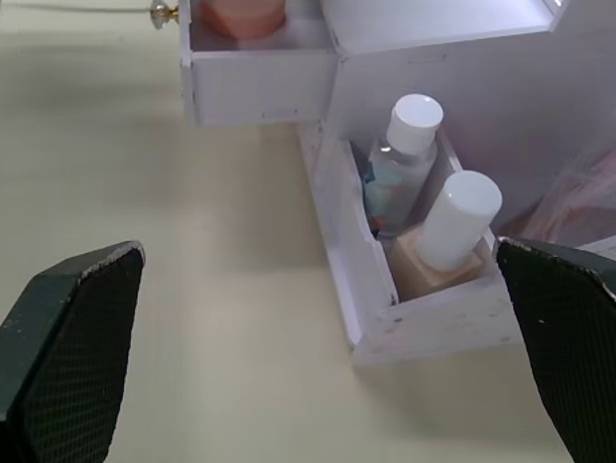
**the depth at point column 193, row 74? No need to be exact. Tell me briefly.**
Seen from the camera, point column 193, row 74 lies at a depth of 11in.

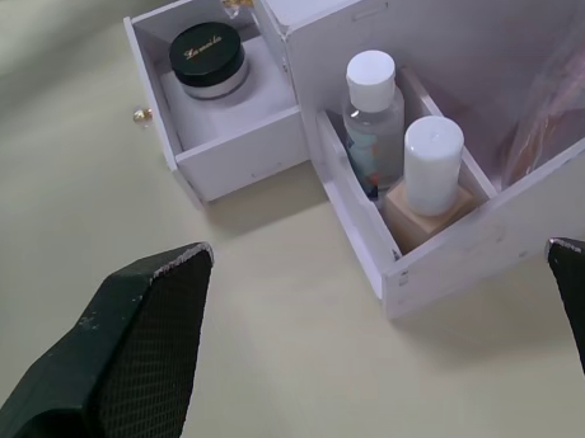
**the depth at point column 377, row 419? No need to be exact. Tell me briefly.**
Seen from the camera, point column 377, row 419 lies at a depth of 11in.

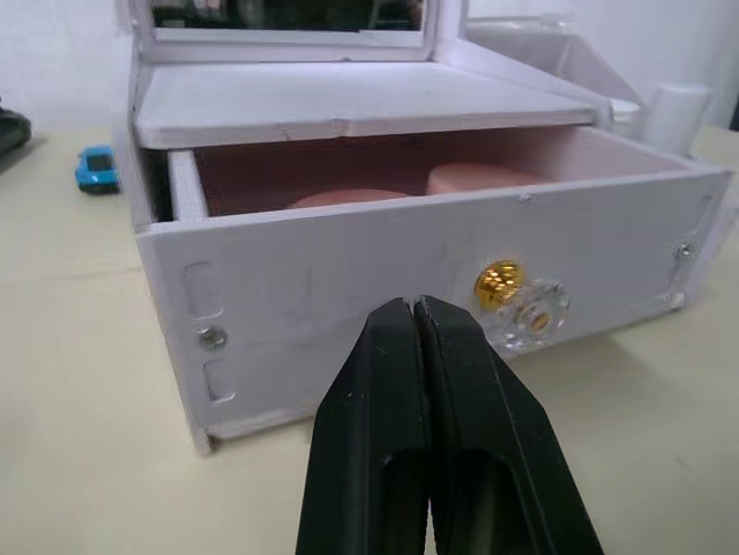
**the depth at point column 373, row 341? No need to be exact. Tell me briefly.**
Seen from the camera, point column 373, row 341 lies at a depth of 3in.

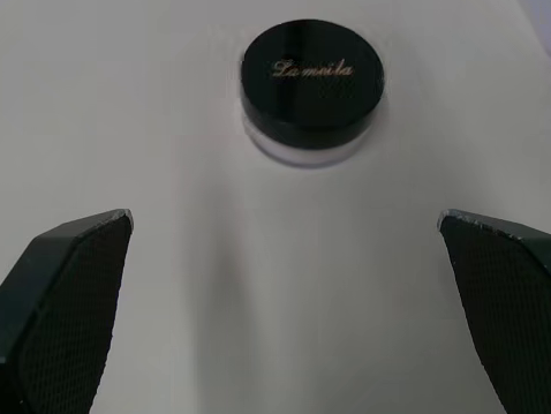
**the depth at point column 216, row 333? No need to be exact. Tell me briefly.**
Seen from the camera, point column 216, row 333 lies at a depth of 6in.

